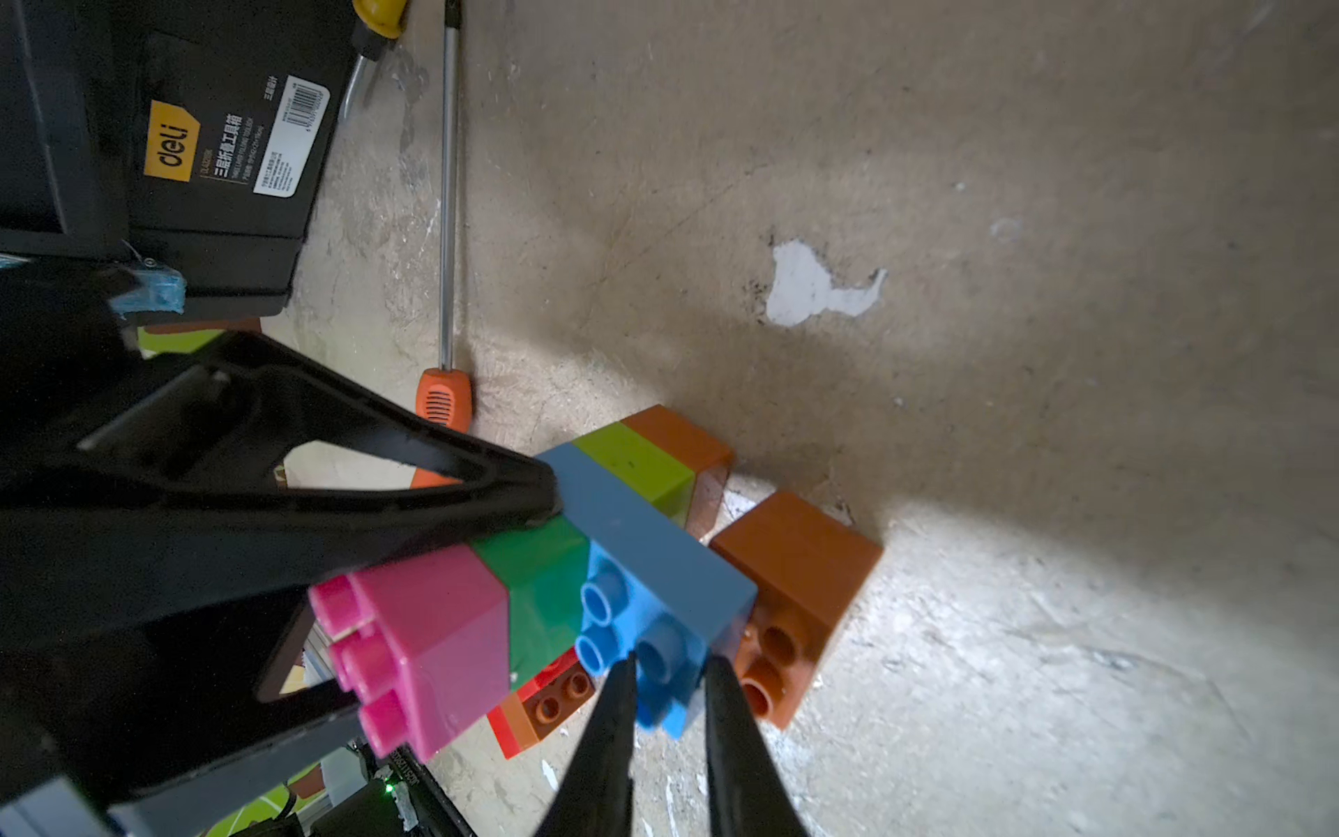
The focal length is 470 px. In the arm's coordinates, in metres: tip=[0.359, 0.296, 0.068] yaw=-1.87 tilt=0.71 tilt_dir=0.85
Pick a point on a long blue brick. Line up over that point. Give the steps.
Long blue brick: pixel (651, 544)
Where the gripper would land: (669, 684)
Error right in the image ≈ -0.011 m
Error up in the image ≈ 0.023 m
Image right, in the arm's axes = (cos(yaw), sin(yaw)) = (cos(-1.87), sin(-1.87)) = (-0.295, -0.956)
Image up, in the arm's axes = (-sin(yaw), cos(yaw)) = (0.956, -0.295)
Move = error right * image right + error up * image up = -0.011 * (-0.295, -0.956) + 0.023 * (0.956, -0.295) = (0.025, 0.004) m
Goal = tip + move = (0.359, 0.296) + (0.025, 0.004) = (0.384, 0.300) m
Length of the move = sqrt(0.025^2 + 0.004^2) = 0.025 m
Lined up to begin with (within 0.02 m)? 0.025 >= 0.02, so no
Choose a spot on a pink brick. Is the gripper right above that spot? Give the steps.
Pink brick: pixel (434, 636)
Where the gripper would land: (669, 684)
Error right in the image ≈ -0.025 m
Error up in the image ≈ 0.019 m
Image right, in the arm's axes = (cos(yaw), sin(yaw)) = (cos(-1.87), sin(-1.87)) = (-0.295, -0.956)
Image up, in the arm's axes = (-sin(yaw), cos(yaw)) = (0.956, -0.295)
Move = error right * image right + error up * image up = -0.025 * (-0.295, -0.956) + 0.019 * (0.956, -0.295) = (0.026, 0.018) m
Goal = tip + move = (0.359, 0.296) + (0.026, 0.018) = (0.385, 0.314) m
Length of the move = sqrt(0.026^2 + 0.018^2) = 0.032 m
Lined up (within 0.02 m)? 0.032 >= 0.02, so no
